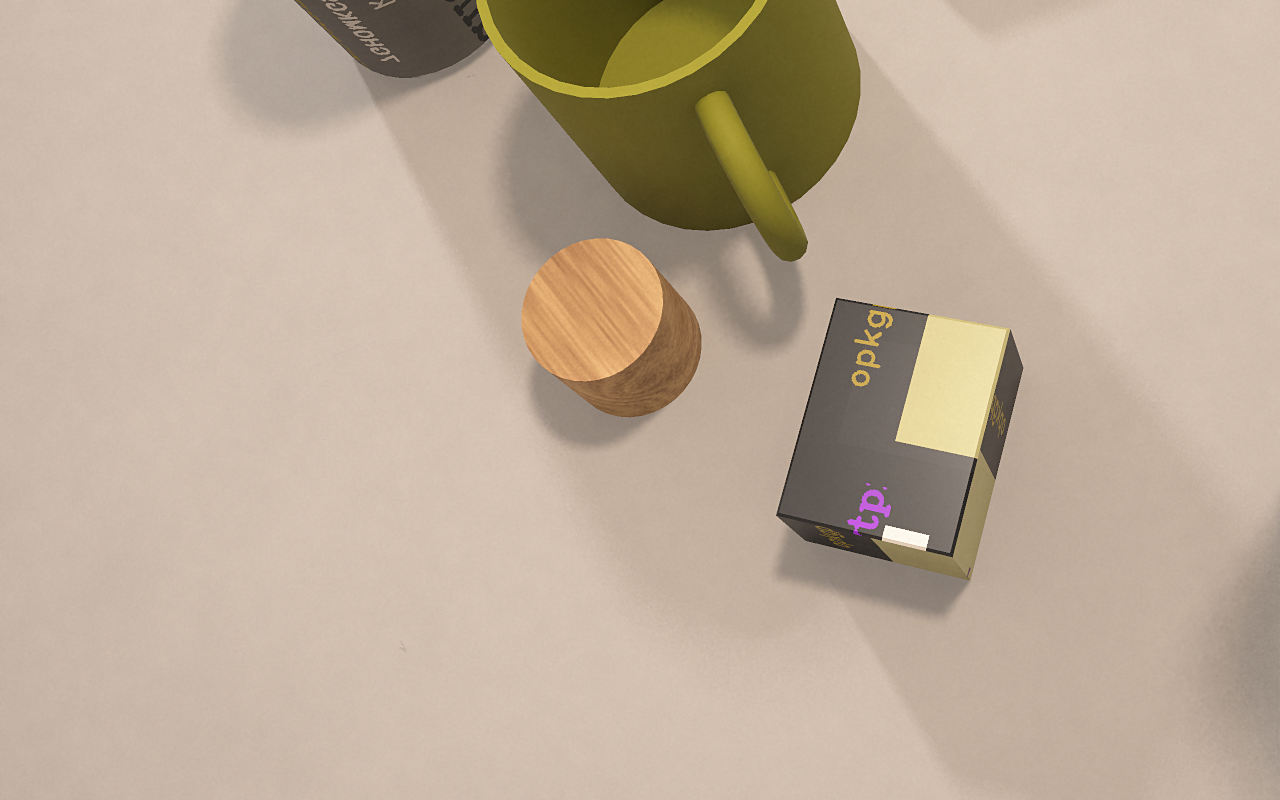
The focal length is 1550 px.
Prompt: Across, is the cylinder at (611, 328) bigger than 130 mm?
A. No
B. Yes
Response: A. No

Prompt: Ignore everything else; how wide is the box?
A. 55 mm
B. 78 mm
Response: A. 55 mm

